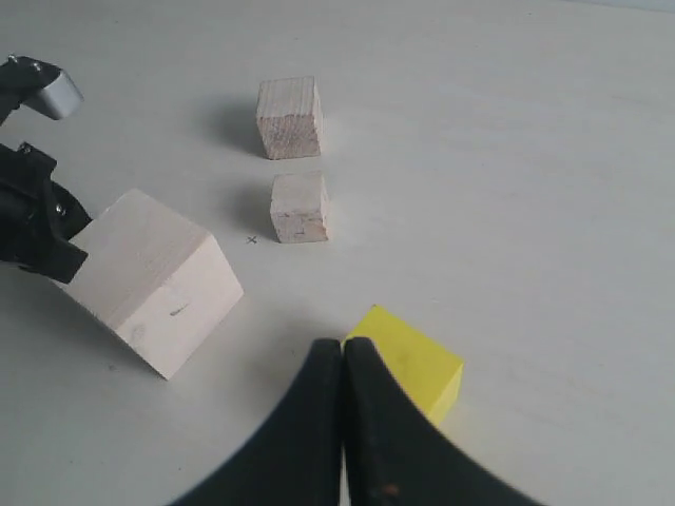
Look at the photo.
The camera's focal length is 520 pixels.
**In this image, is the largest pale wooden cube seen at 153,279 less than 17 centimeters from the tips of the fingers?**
no

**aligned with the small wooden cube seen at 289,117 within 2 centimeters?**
no

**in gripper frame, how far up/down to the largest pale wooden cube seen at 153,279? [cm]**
In the gripper frame, the vertical correction needed to align with the largest pale wooden cube seen at 153,279 is 6.2 centimeters down.

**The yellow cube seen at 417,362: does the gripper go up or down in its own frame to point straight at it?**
For pointing at the yellow cube seen at 417,362, the required vertical shift in the gripper's own frame is down.

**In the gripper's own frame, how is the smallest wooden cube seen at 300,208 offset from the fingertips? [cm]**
In the end effector's own frame, reaching the smallest wooden cube seen at 300,208 takes a move of 2.5 centimeters to the left, 4.4 centimeters down and 26.8 centimeters forward.

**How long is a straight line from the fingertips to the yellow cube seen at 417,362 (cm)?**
The distance separating the yellow cube seen at 417,362 from the fingertips is 17.1 centimeters.

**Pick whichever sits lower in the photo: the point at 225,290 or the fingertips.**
The fingertips are lower in the photo.

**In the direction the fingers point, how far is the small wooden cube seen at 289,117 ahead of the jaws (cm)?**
Looking down the gripper's axis, the fingertips are behind the small wooden cube seen at 289,117 by 33.5 centimeters.

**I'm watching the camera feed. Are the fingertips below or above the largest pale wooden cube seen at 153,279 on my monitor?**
The fingertips appear below the largest pale wooden cube seen at 153,279 in the picture.

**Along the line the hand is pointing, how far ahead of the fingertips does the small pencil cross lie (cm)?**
The remaining forward travel before the fingers are even with the small pencil cross is 29.4 centimeters.

